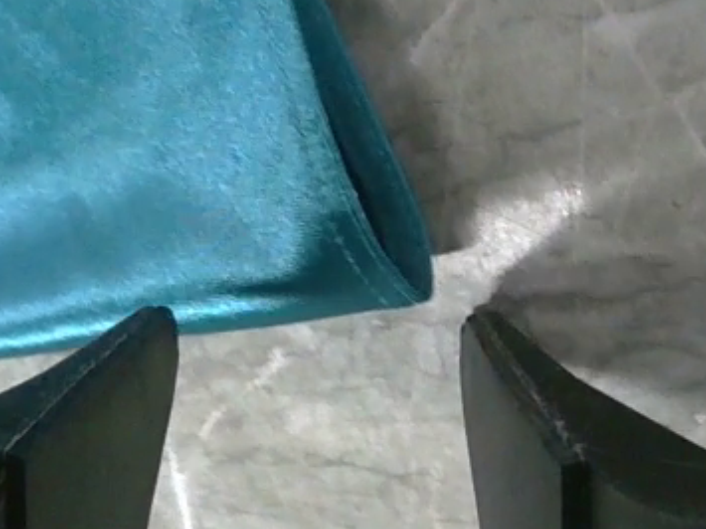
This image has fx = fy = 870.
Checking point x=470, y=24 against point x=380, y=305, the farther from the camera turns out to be point x=380, y=305.
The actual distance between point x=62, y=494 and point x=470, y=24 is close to 83 mm.
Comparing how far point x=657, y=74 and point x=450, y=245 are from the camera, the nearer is point x=657, y=74.
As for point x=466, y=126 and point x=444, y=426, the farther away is point x=444, y=426.
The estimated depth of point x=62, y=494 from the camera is 91 mm.
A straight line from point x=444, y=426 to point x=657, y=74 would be 83 mm long.
